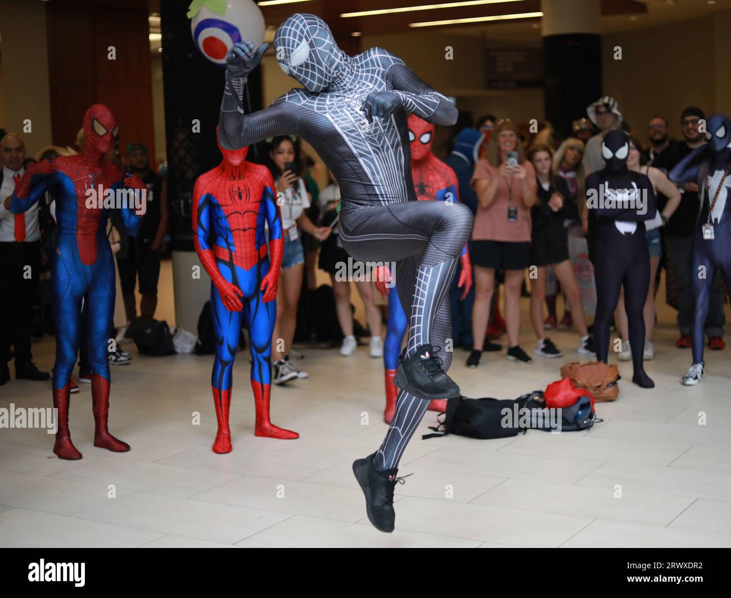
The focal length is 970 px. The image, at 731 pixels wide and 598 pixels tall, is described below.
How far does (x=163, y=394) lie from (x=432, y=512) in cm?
318

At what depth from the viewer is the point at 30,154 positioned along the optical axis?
524 inches

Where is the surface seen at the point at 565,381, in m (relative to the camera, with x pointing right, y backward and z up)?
(1.16, -5.61, -0.48)

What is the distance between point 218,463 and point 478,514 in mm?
1563

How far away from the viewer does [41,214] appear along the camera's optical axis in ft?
24.9

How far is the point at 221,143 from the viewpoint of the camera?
355cm

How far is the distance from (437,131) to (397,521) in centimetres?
945

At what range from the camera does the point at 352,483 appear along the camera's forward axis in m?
4.54

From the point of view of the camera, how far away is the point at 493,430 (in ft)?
17.4

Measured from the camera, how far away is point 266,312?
525 centimetres

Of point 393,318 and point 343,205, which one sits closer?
point 343,205

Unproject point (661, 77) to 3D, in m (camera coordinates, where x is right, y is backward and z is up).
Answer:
(6.26, -20.42, 4.69)

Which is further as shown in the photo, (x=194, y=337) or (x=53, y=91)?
(x=53, y=91)

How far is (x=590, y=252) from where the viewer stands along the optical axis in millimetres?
6672

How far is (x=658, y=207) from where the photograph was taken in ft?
25.8

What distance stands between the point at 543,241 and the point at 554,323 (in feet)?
5.71

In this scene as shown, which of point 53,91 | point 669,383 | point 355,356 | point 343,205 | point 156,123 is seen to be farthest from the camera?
point 156,123

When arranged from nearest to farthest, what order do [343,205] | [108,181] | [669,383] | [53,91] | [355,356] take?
[343,205]
[108,181]
[669,383]
[355,356]
[53,91]

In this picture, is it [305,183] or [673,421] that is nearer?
[673,421]

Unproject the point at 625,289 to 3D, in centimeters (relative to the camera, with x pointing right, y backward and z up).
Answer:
(175, -649, 6)

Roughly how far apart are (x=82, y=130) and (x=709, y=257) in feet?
13.8

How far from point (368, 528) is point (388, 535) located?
0.13 metres

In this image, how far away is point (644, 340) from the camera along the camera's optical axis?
671 cm
